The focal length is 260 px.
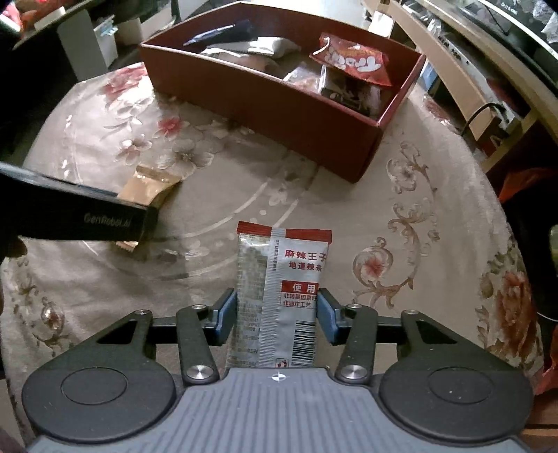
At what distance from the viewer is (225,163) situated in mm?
216

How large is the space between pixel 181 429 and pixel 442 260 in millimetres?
218

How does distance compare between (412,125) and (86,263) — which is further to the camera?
(412,125)

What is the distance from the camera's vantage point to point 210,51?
0.668 feet

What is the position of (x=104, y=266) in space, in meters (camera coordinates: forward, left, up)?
(0.175, 0.139, -0.025)

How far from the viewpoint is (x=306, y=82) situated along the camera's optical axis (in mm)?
216

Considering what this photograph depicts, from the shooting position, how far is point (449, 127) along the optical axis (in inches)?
9.98

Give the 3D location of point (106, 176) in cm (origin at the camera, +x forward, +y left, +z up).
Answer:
(20.9, 16.7, 5.7)

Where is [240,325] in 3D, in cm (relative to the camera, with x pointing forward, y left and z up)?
(13.0, 2.0, -4.7)

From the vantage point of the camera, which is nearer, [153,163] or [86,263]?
[86,263]

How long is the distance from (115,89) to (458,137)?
45.5 cm

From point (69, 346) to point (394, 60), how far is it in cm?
43.4

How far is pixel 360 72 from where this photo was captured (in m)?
0.183

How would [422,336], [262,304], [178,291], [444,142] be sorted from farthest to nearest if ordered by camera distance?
[444,142], [178,291], [262,304], [422,336]

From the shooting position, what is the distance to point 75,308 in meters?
0.159

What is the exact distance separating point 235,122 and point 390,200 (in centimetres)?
16.1

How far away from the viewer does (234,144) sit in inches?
8.85

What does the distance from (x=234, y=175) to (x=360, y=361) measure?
0.182m

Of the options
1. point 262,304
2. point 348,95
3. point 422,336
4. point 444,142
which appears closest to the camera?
point 422,336

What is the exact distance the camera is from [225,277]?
0.178m

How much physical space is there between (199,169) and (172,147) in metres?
0.042

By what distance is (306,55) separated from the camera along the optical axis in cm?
29.3

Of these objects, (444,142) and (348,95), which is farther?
(444,142)
